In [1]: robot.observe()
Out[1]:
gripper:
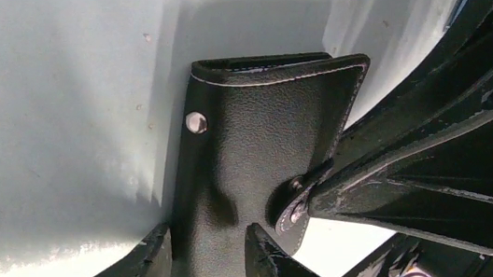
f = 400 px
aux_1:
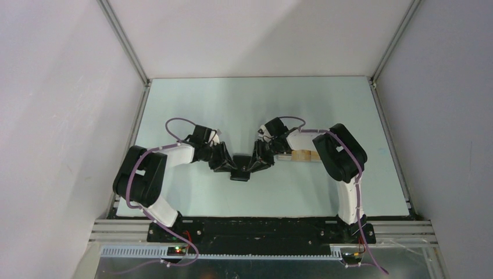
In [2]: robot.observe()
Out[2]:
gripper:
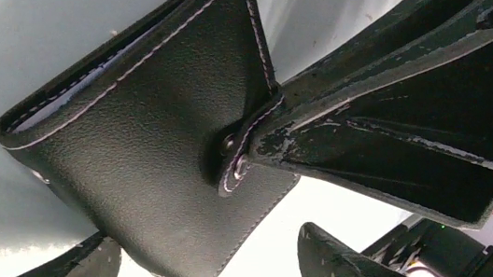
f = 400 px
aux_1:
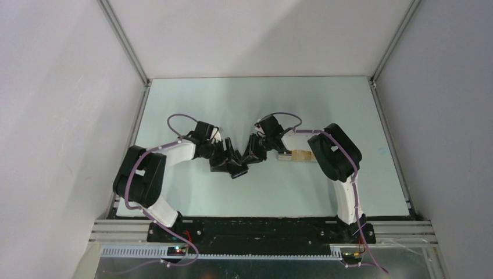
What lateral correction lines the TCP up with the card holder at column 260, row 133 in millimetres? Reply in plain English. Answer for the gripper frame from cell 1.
It comes to 18 mm right.

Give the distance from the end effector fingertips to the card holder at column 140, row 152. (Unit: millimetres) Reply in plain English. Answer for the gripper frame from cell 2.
Looks like 48 mm.

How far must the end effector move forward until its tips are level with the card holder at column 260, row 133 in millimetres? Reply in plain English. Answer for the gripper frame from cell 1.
16 mm along the approach axis.

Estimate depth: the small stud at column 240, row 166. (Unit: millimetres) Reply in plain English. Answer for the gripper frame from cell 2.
Somewhere near 141 mm.

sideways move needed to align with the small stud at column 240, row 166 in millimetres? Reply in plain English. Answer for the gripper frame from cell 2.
Approximately 12 mm right.

